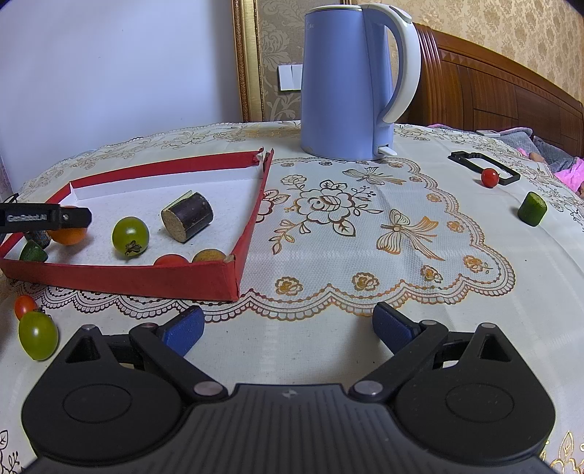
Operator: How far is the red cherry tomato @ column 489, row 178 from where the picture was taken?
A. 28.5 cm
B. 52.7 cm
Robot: A
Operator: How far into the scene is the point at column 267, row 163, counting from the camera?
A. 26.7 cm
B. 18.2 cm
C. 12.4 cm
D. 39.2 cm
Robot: A
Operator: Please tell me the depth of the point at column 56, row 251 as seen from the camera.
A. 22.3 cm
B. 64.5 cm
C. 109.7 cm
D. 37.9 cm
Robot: A
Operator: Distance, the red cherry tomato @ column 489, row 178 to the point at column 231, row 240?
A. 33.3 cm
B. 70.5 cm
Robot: A
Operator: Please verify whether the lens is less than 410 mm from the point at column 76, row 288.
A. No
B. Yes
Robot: B
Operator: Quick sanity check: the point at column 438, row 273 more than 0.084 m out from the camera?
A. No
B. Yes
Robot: B
